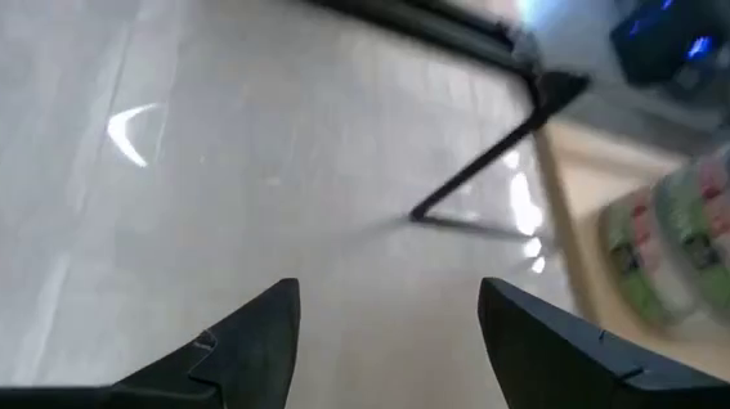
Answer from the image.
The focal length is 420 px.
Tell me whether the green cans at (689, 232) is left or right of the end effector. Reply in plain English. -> Right.
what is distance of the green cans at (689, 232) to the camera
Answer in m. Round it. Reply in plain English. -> Estimated at 0.18 meters.
